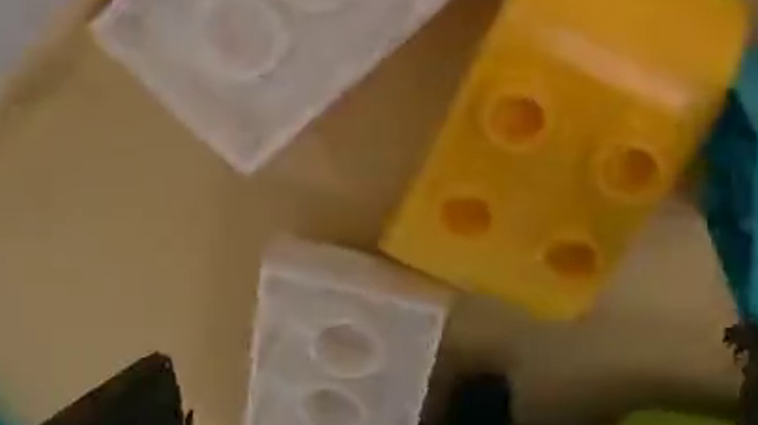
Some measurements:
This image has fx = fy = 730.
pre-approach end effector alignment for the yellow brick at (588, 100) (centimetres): 1.7 to the right, then 3.3 up
